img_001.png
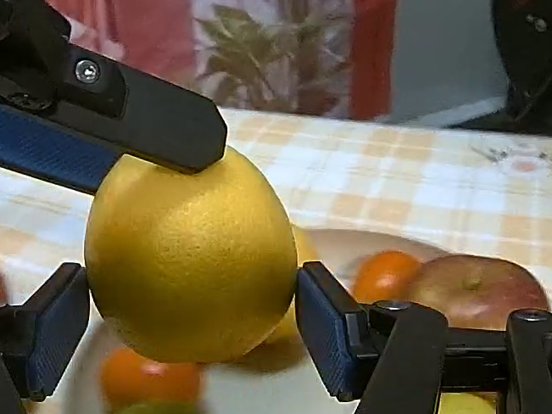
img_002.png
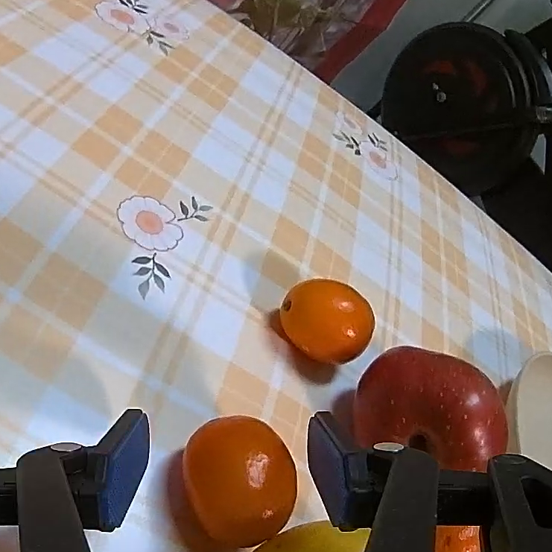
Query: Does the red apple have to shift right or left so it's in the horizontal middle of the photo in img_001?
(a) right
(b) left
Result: b
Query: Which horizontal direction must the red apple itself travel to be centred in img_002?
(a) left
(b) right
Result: a
